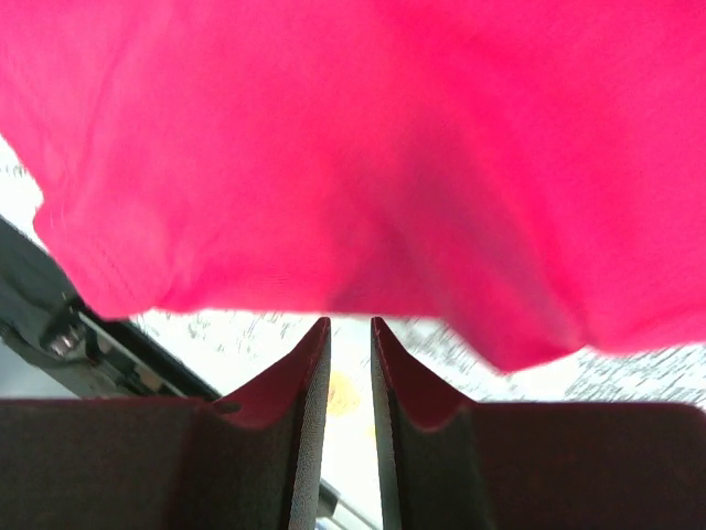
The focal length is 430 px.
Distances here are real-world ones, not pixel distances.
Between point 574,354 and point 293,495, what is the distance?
0.112m

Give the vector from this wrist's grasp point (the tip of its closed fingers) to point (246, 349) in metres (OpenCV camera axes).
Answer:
(-0.047, 0.017, 0.047)

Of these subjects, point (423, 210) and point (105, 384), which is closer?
point (423, 210)

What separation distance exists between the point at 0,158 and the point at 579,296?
209 millimetres

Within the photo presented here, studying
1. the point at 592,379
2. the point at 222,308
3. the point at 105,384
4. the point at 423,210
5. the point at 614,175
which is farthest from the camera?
the point at 105,384

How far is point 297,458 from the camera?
0.197 feet

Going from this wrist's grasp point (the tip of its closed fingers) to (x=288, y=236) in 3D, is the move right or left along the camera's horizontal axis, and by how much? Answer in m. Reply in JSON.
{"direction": "left", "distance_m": 0.020}

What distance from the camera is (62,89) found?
13.7 centimetres

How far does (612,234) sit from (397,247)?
0.182 ft

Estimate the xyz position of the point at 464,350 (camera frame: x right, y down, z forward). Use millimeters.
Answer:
(40, 29, 153)

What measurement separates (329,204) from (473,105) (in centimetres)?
5.0

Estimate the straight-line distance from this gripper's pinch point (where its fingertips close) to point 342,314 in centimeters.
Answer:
0.9

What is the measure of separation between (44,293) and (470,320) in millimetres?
217

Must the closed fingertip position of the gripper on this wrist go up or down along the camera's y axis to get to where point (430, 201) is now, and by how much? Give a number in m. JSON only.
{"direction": "up", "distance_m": 0.037}

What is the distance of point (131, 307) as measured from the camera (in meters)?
0.190

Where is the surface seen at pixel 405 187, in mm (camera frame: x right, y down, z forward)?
(14, -22, 114)

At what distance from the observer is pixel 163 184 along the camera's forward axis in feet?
0.475

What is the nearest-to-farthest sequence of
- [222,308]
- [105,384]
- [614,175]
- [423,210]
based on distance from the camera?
[614,175]
[423,210]
[222,308]
[105,384]

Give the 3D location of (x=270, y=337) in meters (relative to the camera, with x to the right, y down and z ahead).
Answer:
(-0.035, 0.029, 0.184)

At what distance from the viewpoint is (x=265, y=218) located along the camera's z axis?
13.9 cm

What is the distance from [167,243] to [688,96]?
15.9 centimetres

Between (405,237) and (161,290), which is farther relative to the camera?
(161,290)

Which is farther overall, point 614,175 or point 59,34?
point 59,34

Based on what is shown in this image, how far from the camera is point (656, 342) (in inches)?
4.52

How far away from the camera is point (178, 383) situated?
236 mm

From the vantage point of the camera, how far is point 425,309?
140 mm

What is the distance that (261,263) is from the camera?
0.149m
